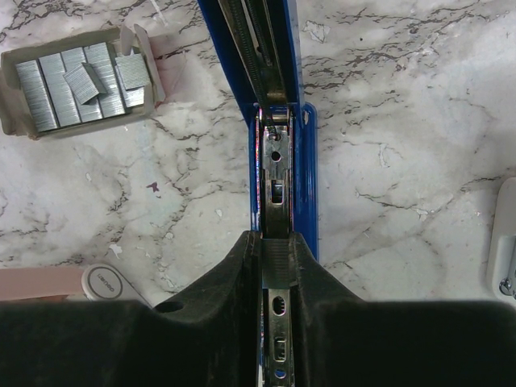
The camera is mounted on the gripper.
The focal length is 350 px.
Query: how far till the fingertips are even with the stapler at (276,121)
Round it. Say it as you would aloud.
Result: three centimetres
